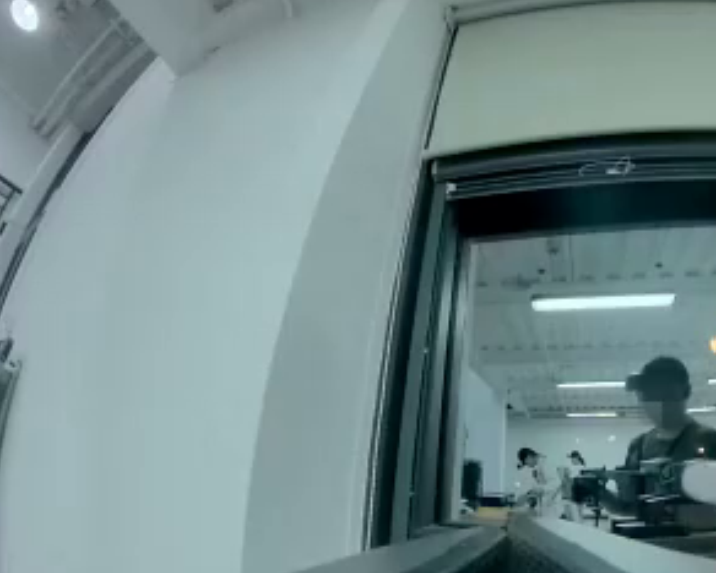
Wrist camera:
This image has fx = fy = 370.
Q: In this image, is the roller blind at pixel (x=695, y=86) over 200 millimetres away from the camera?
1) No
2) Yes
A: 2) Yes
Q: By what amount is the point at (x=633, y=285) deeper than the point at (x=217, y=539)?
1) 2154 millimetres
2) 3612 millimetres
3) 1284 millimetres
A: 1) 2154 millimetres
Q: How far off is the roller blind at pixel (x=695, y=86) from the point at (x=226, y=444)?
1) 1081 millimetres
2) 2373 millimetres
3) 5213 millimetres
4) 11449 millimetres
A: 1) 1081 millimetres
Q: From this vantage point, how far off is the point at (x=687, y=498)?
1) 72 millimetres
2) 131 millimetres
3) 237 millimetres
4) 430 millimetres
A: 2) 131 millimetres
Q: Calculate the distance from the point at (x=217, y=539) to the point at (x=687, y=498).
1) 300 millimetres
2) 192 millimetres
3) 468 millimetres
A: 3) 468 millimetres
Q: Camera-to-point at (x=185, y=473) range?
1) 456 millimetres
2) 238 millimetres
A: 1) 456 millimetres
